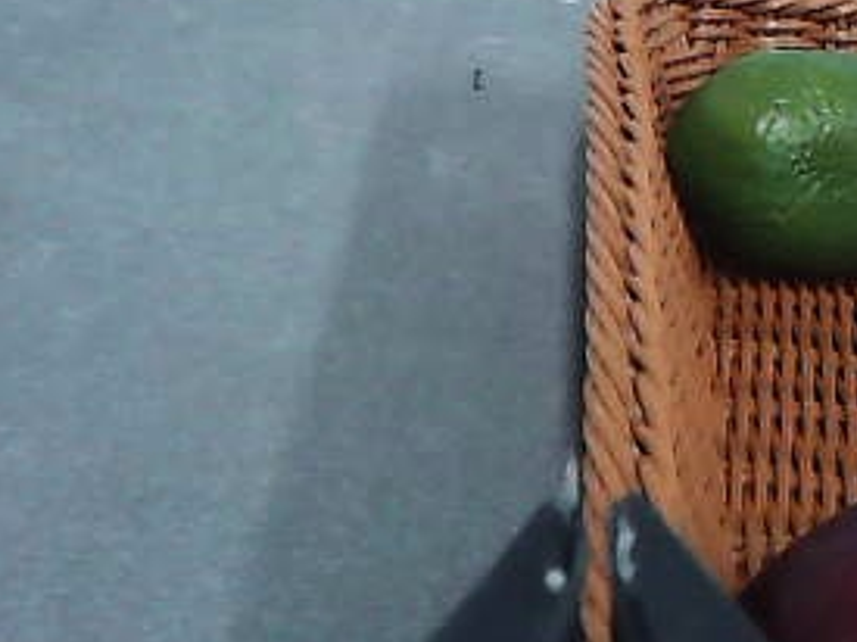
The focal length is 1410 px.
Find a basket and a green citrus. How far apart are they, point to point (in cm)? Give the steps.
Basket: at (749, 403), depth ≈ 32.6 cm
Green citrus: at (821, 163), depth ≈ 35.0 cm
Offset across the image ≈ 6.0 cm
Depth offset = 35.0 - 32.6 = 2.4 cm
Total distance = √(offset across the image² + depth offset²) = √(6.0² + 2.4²) = 6.5 cm
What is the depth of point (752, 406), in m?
0.325
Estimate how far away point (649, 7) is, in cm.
39.1
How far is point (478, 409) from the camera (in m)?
0.328
